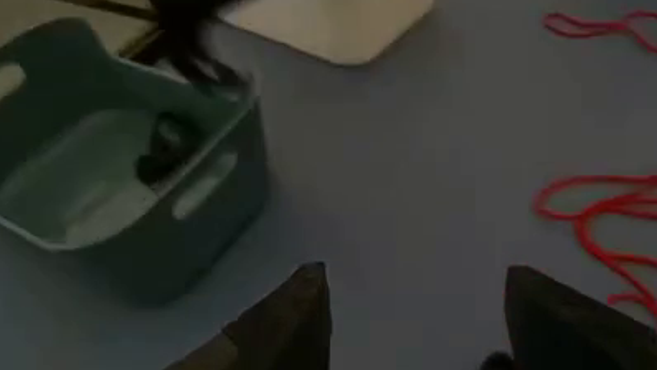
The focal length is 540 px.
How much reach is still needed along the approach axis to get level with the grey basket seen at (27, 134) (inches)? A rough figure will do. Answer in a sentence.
The remaining forward travel before the fingers are even with the grey basket is 11 inches.
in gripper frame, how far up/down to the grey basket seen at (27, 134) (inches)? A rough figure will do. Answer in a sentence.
The up/down move of the end effector in its own frame that lines it up with the grey basket seen at (27, 134) is 1 inch down.
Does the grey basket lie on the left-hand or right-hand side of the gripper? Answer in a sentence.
With the gripper as reference, the grey basket sits to the left.
